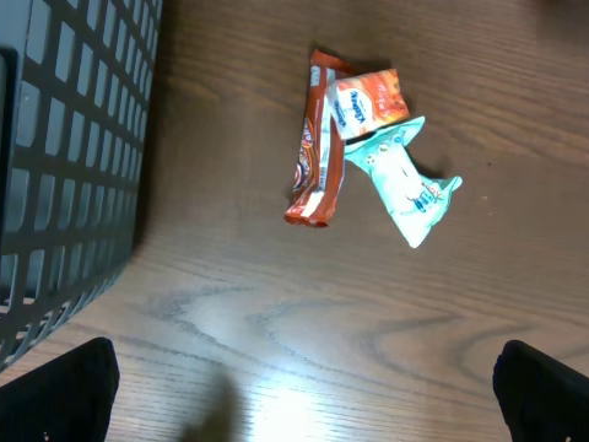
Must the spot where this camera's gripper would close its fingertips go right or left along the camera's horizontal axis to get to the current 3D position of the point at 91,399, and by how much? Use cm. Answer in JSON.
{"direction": "left", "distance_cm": 4.6}

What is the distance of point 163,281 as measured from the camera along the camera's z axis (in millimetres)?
401

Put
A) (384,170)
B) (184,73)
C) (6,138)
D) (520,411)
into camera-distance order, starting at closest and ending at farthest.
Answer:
1. (520,411)
2. (6,138)
3. (384,170)
4. (184,73)

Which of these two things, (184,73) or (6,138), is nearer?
(6,138)

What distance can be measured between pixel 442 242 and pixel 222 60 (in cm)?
29.3

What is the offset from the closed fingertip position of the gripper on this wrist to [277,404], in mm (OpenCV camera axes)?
(-18, 154, 312)

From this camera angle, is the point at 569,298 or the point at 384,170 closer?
the point at 384,170

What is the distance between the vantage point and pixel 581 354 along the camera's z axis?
422 mm

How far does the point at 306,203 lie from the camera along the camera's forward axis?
1.226 feet

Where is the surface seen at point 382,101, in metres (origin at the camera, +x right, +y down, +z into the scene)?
(0.081, -0.111, 0.368)

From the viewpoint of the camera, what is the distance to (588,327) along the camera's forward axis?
1.385 feet

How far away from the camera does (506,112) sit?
1.370 ft

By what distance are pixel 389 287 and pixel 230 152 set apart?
0.214 metres

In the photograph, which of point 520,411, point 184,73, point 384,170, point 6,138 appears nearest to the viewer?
point 520,411

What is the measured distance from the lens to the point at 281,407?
407 millimetres

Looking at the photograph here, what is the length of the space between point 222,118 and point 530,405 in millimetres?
373

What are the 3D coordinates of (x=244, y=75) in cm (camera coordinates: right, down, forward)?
(-5.0, -14.7, 40.5)

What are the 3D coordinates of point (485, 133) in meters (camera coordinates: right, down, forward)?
(0.202, -0.093, 0.417)

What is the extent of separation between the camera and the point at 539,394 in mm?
78

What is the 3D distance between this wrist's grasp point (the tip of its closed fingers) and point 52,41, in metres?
0.175

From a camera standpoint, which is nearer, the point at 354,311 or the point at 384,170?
the point at 384,170

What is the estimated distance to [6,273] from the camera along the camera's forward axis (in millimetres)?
185

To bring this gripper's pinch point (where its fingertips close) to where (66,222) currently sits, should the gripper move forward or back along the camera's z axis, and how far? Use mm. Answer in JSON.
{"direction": "forward", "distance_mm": 129}

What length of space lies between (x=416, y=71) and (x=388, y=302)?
0.796 ft

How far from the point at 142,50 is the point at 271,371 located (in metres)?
0.318

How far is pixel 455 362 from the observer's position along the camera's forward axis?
0.415 meters

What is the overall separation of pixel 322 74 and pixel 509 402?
0.341 meters
